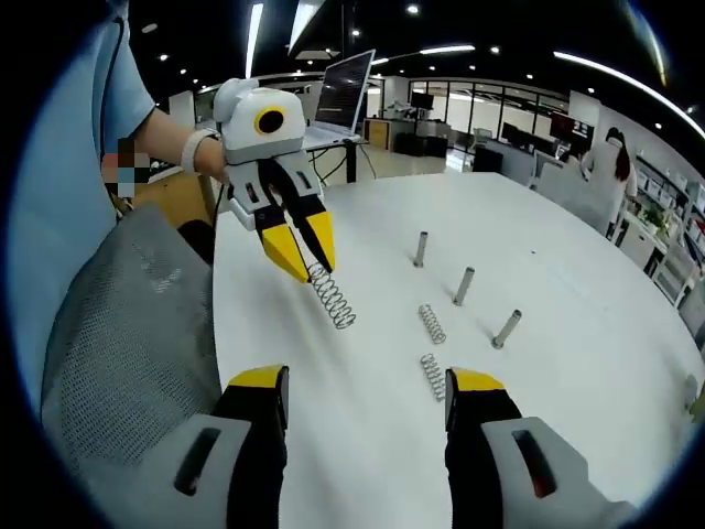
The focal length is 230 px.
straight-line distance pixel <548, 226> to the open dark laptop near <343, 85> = 72 cm
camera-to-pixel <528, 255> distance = 40 cm
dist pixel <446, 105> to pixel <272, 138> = 654 cm
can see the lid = N
